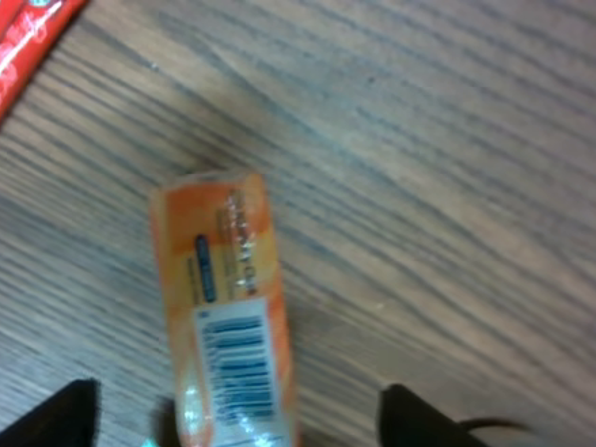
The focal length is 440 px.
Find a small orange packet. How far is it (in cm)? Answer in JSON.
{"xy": [220, 271], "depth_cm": 9.6}
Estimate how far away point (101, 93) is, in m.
0.136
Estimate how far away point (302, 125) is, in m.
0.140
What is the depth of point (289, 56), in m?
0.136
